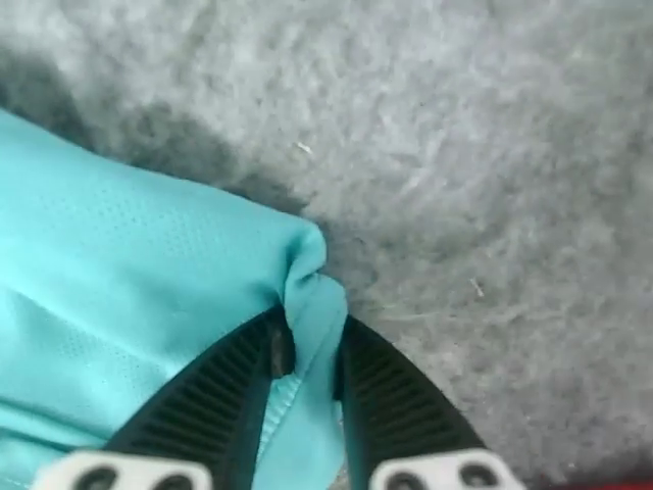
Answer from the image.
distance from camera to the point at x=23, y=108 (cm) ... 13.9
the point at x=94, y=22 depth (from camera) (cm) ... 13.0
depth of the point at x=365, y=391 (cm) ... 9.9
the point at x=327, y=372 observed depth (cm) ... 12.8
depth at the point at x=292, y=266 (cm) ... 12.5
